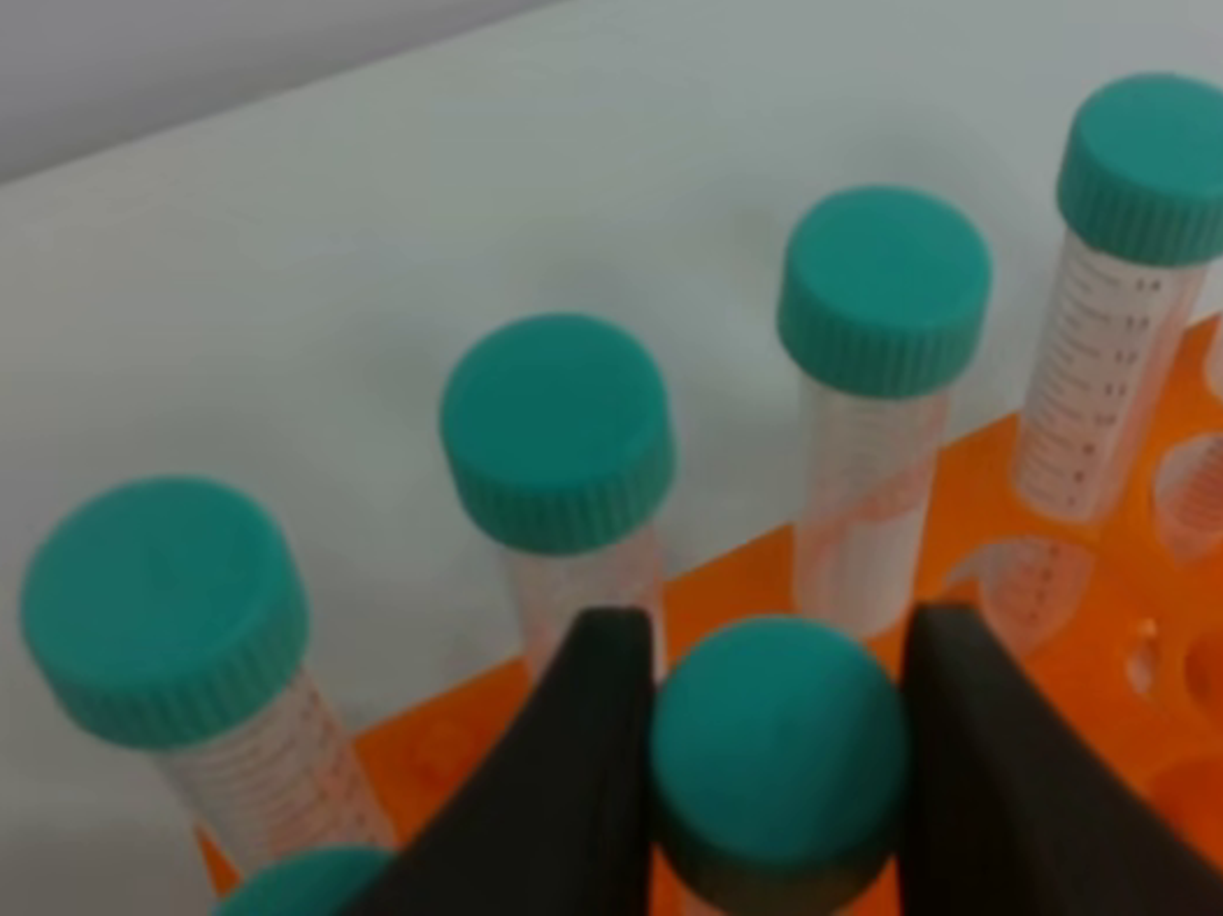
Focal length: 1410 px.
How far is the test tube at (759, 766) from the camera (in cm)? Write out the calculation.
Actual size: about 1.9 cm
Edges: (652, 766), (907, 766)
Size in pixels = 907 - 652 = 255 px
Depth = focal length * actual size / size in pixels = 1410 * 1.9 / 255 = 10.5 cm
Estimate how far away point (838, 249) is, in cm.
13.2
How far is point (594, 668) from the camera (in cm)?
10.7
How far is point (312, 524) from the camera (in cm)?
25.2
